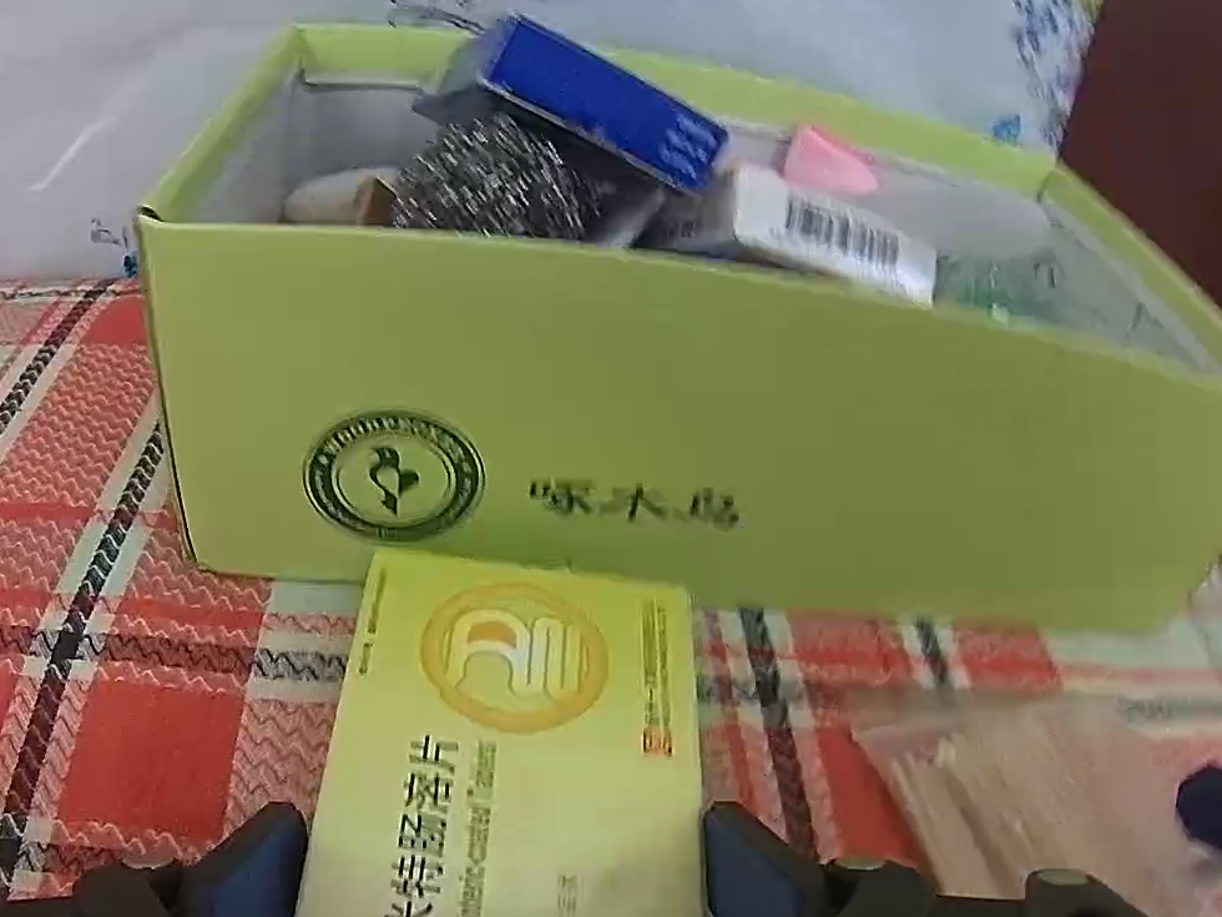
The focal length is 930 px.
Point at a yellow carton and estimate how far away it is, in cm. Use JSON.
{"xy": [518, 784], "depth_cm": 14.4}
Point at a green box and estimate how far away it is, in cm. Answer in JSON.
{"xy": [641, 424], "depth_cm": 17.7}
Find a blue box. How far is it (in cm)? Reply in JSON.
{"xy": [592, 97], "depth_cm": 17.5}
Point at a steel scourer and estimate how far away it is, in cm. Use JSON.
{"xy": [491, 180], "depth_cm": 17.8}
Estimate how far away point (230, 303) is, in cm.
15.4
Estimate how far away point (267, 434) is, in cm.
17.6
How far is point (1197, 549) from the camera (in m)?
0.207
